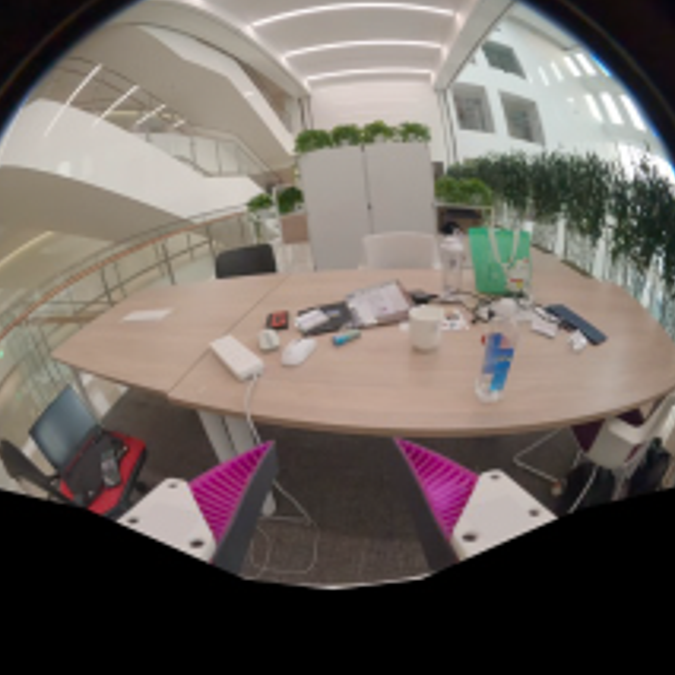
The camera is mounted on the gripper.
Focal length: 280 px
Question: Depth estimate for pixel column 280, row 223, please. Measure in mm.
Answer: 3395 mm

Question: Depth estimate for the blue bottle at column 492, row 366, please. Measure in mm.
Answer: 466 mm

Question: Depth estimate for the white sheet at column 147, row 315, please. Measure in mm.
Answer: 1237 mm

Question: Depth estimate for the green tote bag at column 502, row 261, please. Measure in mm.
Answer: 879 mm

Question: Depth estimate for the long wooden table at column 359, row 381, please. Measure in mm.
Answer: 617 mm

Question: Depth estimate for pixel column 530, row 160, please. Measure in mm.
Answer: 2489 mm

